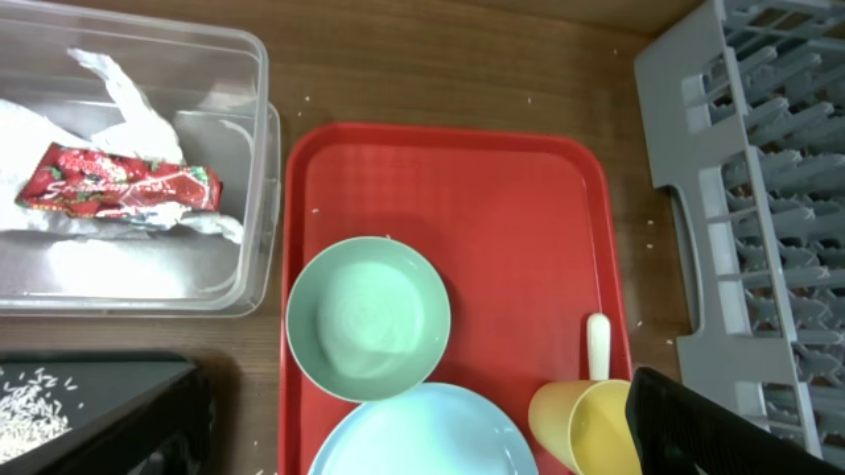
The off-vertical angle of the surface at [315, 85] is 90 degrees.
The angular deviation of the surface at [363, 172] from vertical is 89 degrees.
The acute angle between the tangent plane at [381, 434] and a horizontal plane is 13 degrees.
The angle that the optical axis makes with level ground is 73 degrees.
